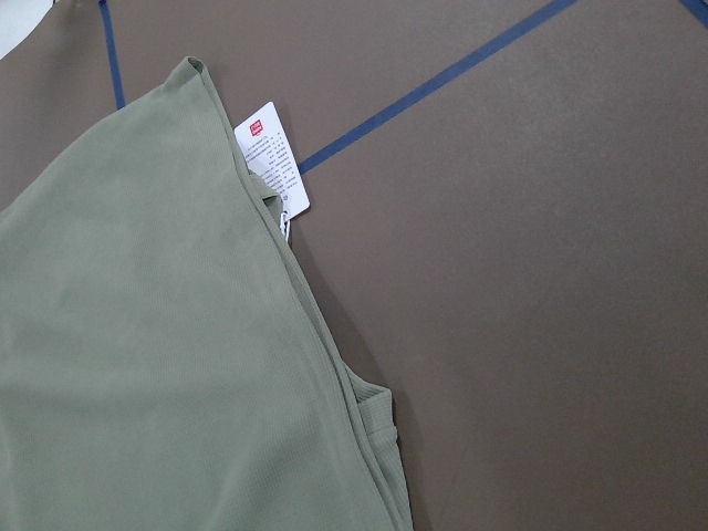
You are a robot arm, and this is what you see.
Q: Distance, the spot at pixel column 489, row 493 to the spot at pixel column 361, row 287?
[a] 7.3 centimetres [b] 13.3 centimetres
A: b
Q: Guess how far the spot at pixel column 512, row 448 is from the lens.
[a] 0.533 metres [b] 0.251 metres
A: b
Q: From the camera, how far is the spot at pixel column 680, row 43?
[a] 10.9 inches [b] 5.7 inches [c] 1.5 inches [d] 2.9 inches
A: a
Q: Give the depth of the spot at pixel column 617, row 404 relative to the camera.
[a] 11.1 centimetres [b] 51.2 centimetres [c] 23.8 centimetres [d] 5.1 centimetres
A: c
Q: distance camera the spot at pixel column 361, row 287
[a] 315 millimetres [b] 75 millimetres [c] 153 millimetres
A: a
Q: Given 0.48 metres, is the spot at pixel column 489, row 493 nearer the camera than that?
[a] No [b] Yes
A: b
